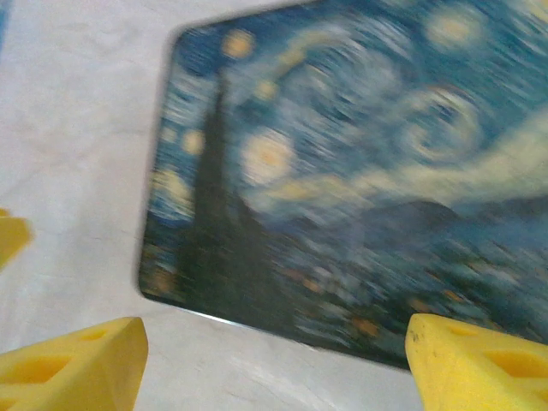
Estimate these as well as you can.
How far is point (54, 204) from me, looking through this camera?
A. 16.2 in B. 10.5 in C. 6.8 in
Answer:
A. 16.2 in
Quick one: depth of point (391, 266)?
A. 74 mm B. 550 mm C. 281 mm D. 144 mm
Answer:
D. 144 mm
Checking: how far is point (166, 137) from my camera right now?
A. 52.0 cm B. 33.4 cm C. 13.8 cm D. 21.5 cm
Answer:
D. 21.5 cm
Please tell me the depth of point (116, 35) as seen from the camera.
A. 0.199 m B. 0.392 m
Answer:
B. 0.392 m
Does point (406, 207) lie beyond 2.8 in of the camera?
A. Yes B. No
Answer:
A. Yes
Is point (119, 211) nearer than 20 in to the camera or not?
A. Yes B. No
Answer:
A. Yes
